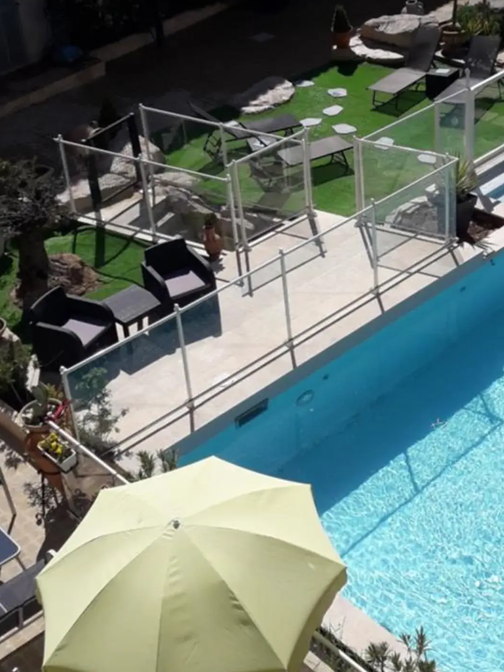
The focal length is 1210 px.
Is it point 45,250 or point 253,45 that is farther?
point 253,45

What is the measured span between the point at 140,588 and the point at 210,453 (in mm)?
4484

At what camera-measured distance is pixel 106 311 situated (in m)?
13.1

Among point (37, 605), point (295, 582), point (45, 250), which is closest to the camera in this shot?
point (295, 582)

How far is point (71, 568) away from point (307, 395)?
17.5 feet

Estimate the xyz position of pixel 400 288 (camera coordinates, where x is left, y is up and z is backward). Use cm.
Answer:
(-174, 56, -1405)

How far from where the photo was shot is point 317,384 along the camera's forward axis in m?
13.2

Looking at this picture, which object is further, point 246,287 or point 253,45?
point 253,45

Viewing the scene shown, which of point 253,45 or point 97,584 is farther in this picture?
point 253,45

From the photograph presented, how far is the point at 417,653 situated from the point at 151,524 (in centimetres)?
257

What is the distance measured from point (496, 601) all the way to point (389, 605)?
3.21 ft

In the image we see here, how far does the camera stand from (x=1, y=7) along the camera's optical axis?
67.2 feet

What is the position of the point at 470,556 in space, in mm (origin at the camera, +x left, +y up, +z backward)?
(-2099, -2119, -11564)

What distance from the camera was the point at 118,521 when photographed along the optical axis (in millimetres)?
8426

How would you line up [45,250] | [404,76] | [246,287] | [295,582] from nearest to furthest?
[295,582] → [246,287] → [45,250] → [404,76]

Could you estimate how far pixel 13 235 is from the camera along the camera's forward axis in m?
13.9

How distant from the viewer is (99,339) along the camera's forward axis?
42.6 ft

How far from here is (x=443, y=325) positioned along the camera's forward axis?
14.5 m

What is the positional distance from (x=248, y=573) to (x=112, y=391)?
4.19 m

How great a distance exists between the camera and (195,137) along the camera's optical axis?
15826 millimetres

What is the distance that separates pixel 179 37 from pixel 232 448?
38.4 ft

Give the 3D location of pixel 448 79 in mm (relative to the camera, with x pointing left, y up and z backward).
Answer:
(-3040, 3987, -18404)

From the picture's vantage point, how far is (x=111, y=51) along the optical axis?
21368mm
